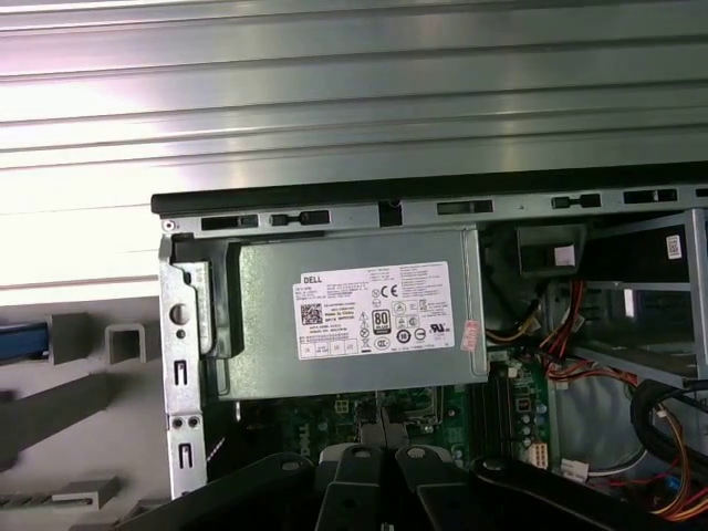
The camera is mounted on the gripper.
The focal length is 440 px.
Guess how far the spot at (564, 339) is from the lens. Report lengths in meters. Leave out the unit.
0.316
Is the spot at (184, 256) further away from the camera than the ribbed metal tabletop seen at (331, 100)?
no
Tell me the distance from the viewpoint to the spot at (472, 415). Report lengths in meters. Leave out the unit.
0.352
